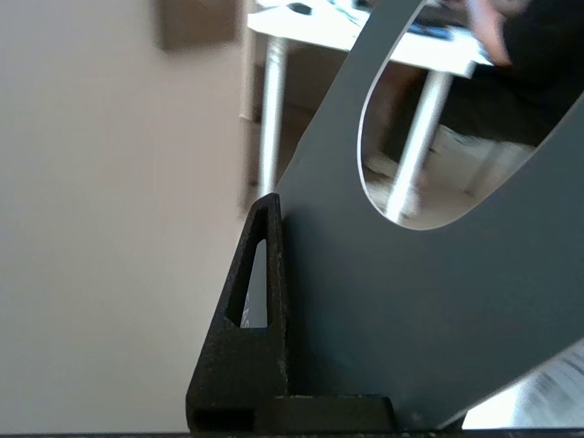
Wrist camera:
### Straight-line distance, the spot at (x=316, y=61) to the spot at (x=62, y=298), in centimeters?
220.7 centimeters.

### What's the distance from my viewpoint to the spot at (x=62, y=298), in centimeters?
35.5 centimeters.

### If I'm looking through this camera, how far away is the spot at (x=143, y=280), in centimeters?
42.7 centimeters.

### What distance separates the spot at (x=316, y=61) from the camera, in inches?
90.6 inches.

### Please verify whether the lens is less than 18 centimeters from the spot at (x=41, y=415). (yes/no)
No.

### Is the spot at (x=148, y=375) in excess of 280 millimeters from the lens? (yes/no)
Yes.

